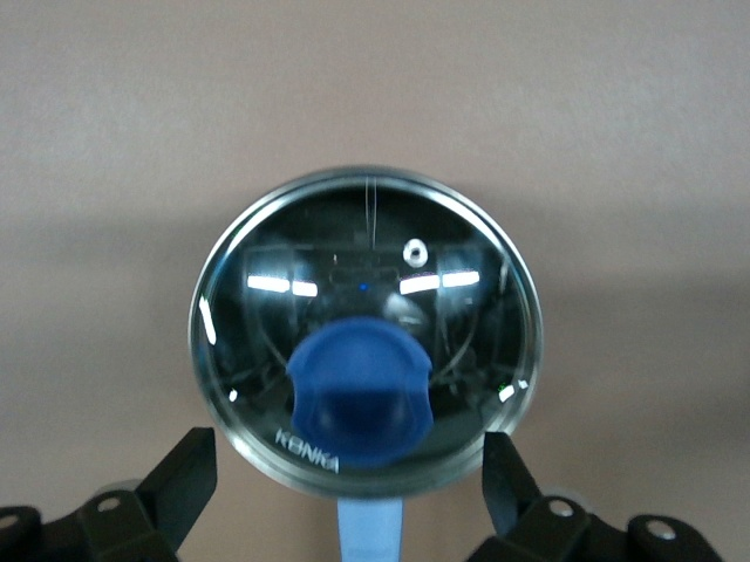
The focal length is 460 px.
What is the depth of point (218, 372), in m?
0.23
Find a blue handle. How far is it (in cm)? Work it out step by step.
Location: (370, 529)
Endpoints: (339, 530), (402, 530)
Size in pixels = 402 - 339 = 63 px
True size ~ 3.6 cm
Depth = focal length * true size / size in pixels = 460 * 3.6 / 63 = 26.3 cm
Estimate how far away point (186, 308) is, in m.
0.31
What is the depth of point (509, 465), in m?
0.13
